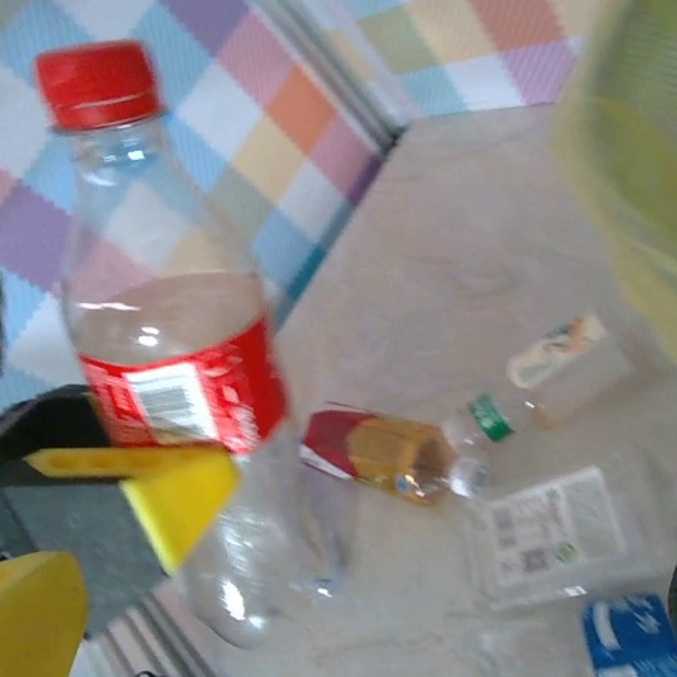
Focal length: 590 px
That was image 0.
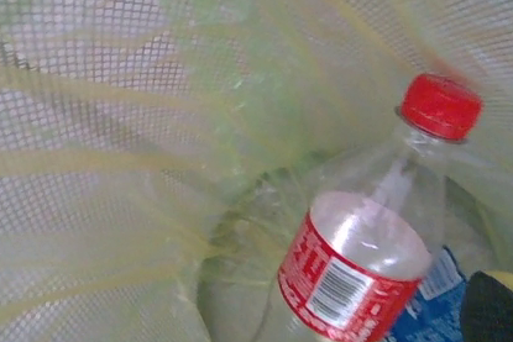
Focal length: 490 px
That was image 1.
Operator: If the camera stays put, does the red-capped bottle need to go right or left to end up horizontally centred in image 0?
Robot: right
